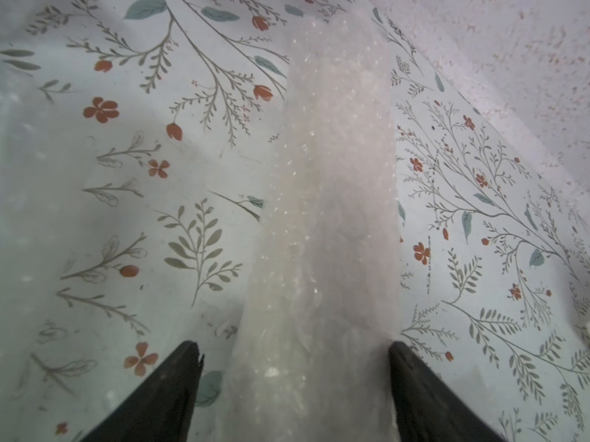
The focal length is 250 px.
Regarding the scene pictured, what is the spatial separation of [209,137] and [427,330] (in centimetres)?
19.6

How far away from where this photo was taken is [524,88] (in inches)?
12.55

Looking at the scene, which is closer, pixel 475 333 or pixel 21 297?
pixel 21 297

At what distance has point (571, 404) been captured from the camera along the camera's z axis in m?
0.21

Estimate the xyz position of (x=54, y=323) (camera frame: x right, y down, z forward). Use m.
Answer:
(-0.104, 0.041, 0.106)

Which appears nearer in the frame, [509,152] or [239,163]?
[239,163]

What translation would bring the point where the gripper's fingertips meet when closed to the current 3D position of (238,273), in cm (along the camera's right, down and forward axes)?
(-3.2, -2.1, 4.6)

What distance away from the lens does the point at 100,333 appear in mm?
111

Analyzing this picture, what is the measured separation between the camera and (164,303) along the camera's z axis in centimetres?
12.4

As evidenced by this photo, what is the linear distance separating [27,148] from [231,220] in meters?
0.11

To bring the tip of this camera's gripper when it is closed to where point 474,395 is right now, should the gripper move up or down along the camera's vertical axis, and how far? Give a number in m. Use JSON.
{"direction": "down", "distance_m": 0.064}

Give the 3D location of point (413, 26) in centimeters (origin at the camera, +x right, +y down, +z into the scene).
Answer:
(16.2, -24.8, 33.5)

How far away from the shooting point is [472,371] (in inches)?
7.13

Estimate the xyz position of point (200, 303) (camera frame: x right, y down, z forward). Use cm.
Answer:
(-5.0, 4.0, 13.0)

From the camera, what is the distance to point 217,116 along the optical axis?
17.0 centimetres

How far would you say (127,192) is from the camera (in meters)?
0.13

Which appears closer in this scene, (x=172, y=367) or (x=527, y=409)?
(x=172, y=367)

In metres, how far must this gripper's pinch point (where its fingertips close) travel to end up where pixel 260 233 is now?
0.07

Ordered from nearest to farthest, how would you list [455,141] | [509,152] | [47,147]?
[47,147] < [455,141] < [509,152]

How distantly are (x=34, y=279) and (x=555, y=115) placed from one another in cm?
52.1

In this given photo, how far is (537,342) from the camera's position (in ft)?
0.71

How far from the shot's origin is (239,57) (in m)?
0.20

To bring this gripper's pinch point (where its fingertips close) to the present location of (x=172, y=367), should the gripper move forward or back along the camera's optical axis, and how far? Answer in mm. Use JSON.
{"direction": "back", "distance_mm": 17}

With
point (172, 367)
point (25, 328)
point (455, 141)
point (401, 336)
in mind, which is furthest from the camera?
point (455, 141)

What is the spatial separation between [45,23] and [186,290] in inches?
6.84

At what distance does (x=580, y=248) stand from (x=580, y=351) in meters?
0.13

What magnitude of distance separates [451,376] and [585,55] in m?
0.36
